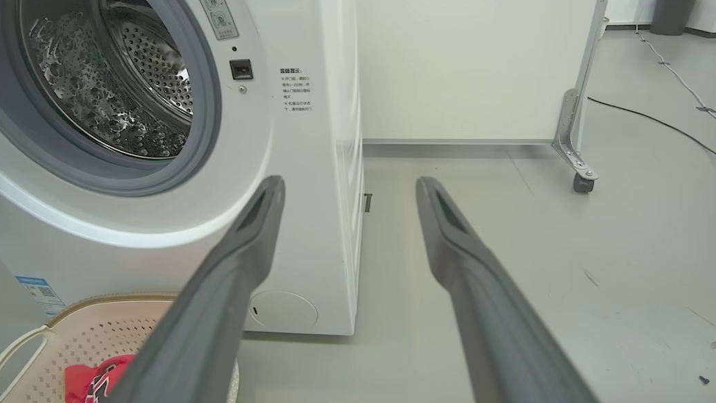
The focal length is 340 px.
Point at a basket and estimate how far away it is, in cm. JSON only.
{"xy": [97, 331], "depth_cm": 50.9}
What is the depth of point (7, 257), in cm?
52.8
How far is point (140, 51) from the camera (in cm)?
73.8
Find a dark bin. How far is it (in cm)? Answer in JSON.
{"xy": [673, 7], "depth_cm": 230.6}
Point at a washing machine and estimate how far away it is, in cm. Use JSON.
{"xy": [127, 58], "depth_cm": 75.1}
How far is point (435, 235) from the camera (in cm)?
9.1
